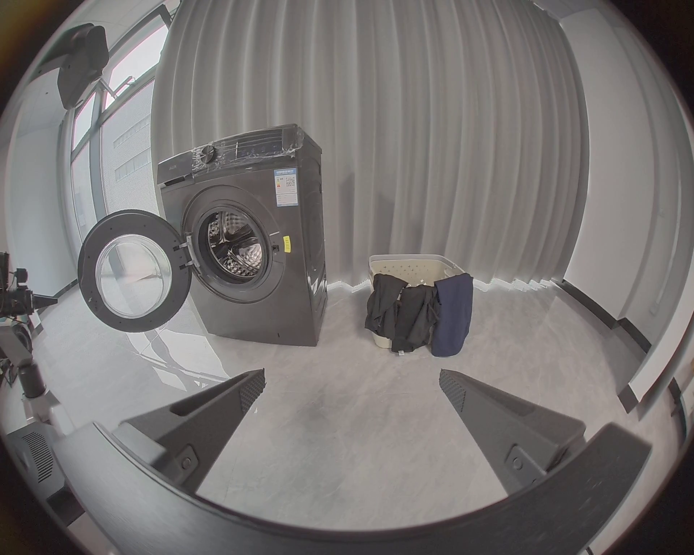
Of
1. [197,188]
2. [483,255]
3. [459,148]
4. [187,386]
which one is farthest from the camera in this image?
[483,255]

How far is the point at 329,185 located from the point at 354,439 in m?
1.165

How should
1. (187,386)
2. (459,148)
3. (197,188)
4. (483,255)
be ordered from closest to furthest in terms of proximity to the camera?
(197,188) < (187,386) < (459,148) < (483,255)

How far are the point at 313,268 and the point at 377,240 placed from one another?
1.986 ft

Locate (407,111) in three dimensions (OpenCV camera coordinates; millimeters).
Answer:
(321, -885, 778)

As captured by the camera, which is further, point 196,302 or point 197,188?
point 196,302

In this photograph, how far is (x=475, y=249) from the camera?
1.110 metres

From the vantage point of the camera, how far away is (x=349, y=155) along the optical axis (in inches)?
35.88

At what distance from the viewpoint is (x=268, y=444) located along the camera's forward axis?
435 mm

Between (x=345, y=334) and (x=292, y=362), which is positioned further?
(x=345, y=334)

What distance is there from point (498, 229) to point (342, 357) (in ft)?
4.266

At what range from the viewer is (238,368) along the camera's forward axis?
0.688 m

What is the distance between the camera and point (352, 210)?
104.4 cm

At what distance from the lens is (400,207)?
40.41 inches

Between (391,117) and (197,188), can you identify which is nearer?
(197,188)

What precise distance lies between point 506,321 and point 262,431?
132.5cm

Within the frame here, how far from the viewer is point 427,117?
0.784 meters

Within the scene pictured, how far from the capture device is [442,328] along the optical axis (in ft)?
2.196

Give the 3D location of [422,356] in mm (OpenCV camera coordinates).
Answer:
(328, 345, 754)

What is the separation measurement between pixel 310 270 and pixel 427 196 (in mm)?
793

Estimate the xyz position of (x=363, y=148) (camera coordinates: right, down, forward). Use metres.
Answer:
(0.085, -0.698, 0.898)

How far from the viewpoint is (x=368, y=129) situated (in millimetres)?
867

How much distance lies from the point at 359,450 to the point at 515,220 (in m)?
1.601
